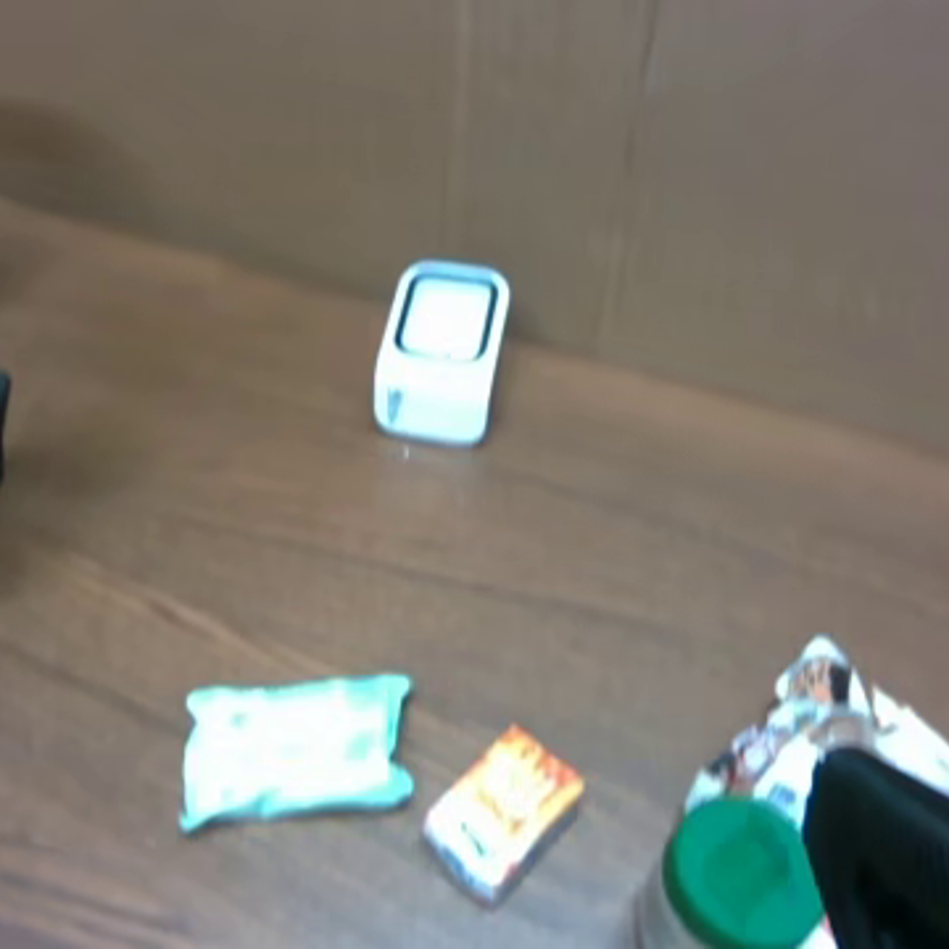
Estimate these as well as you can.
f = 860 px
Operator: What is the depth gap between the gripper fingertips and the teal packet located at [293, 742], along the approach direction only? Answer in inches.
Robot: Roughly 11.7 in.
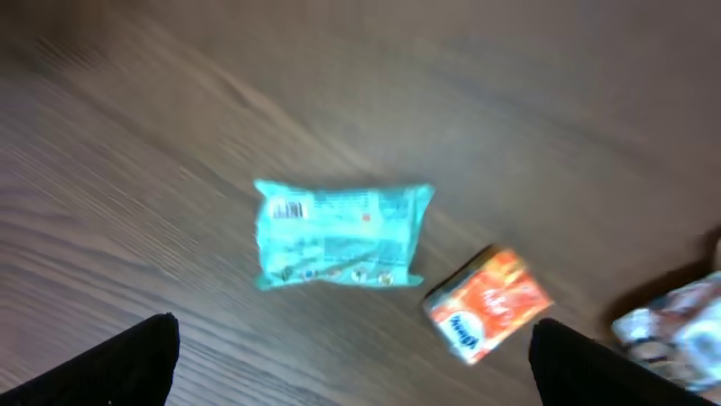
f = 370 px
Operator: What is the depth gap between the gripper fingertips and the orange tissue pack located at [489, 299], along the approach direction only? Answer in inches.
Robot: Roughly 5.4 in.
